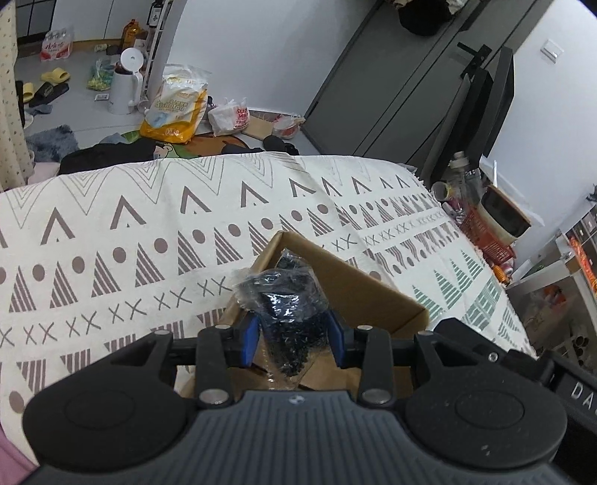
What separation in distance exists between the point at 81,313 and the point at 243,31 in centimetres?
119.3

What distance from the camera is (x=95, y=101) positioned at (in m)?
0.917

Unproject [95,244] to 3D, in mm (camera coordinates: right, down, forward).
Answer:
(-192, -4, 216)

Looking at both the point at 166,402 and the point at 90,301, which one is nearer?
the point at 166,402

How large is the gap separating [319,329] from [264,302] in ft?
0.102

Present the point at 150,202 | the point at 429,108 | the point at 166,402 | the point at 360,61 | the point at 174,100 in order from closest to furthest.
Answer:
1. the point at 166,402
2. the point at 150,202
3. the point at 174,100
4. the point at 429,108
5. the point at 360,61

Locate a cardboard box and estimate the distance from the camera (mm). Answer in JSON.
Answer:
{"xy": [358, 287], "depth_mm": 225}

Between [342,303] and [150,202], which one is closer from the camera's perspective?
[342,303]

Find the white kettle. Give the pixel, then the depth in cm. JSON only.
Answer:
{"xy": [127, 85], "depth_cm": 84.9}

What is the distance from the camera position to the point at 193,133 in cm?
100.3

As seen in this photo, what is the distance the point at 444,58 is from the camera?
84.8 cm

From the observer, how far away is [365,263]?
34.6 cm

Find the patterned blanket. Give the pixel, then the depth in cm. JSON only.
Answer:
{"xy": [149, 224], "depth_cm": 25.7}

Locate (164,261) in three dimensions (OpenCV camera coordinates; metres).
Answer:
(-0.125, 0.012, 0.246)

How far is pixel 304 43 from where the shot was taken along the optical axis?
1.074 metres

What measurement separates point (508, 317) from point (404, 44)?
3.972 feet

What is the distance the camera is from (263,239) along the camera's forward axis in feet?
1.043

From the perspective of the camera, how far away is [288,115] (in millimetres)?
1402

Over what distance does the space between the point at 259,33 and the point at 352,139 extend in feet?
2.314

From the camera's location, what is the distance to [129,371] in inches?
2.41
